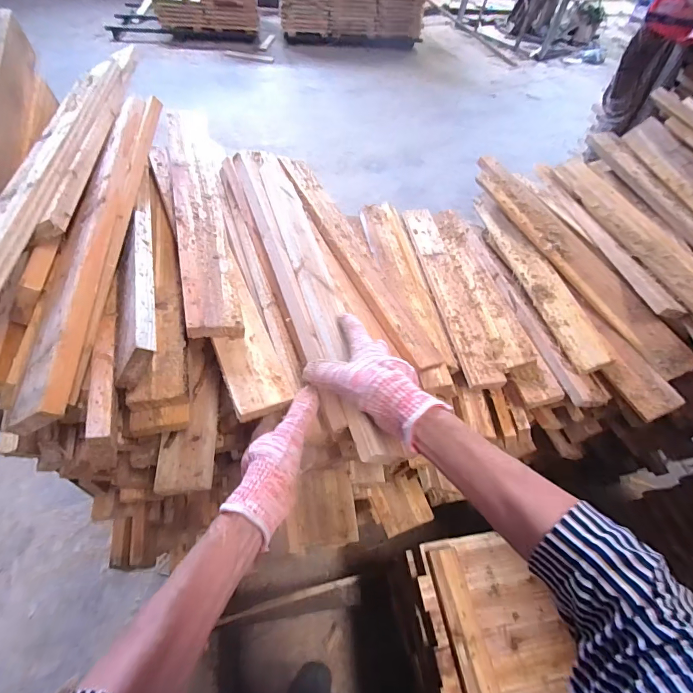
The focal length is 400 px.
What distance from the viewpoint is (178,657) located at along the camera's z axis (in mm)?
301

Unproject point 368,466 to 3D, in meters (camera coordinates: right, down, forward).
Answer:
(0.041, 0.223, 0.743)

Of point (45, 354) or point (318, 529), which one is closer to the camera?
point (45, 354)

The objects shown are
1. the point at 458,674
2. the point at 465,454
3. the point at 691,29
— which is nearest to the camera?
the point at 465,454

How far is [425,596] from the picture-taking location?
34.02 inches

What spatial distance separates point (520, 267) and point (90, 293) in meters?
0.762

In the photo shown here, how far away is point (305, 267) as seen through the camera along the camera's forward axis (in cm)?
51.3

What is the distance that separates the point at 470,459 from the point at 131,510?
0.586 m

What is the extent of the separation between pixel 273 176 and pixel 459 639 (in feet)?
3.090

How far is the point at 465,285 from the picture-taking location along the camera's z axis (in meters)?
0.825

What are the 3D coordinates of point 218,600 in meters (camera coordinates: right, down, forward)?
(-0.107, 0.210, 0.331)

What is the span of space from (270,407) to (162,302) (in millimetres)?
207

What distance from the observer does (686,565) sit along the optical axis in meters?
0.833

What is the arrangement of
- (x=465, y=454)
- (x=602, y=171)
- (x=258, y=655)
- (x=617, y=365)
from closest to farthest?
(x=465, y=454) → (x=617, y=365) → (x=602, y=171) → (x=258, y=655)

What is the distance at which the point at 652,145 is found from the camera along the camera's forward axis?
2.760 ft

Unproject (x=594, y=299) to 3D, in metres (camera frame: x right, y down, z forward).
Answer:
(0.462, -0.089, 0.743)

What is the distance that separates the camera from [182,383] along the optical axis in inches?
17.23

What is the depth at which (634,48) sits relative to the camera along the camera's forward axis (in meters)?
1.695

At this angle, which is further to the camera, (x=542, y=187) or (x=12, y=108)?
(x=542, y=187)

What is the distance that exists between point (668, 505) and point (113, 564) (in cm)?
106.6

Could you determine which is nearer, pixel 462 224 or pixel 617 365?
pixel 617 365

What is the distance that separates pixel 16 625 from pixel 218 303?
52.20 inches

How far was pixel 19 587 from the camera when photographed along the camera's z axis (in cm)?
116.8
